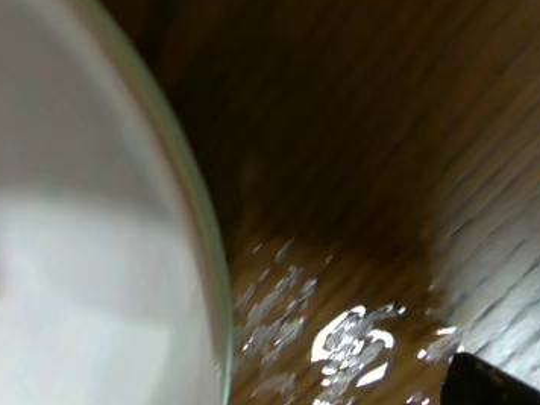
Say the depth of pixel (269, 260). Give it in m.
0.108 m

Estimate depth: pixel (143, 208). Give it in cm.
10.7 cm

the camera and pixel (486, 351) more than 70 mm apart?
yes

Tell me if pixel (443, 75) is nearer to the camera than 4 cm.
no

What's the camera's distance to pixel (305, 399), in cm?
11.8 cm

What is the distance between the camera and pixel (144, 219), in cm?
10.7 cm

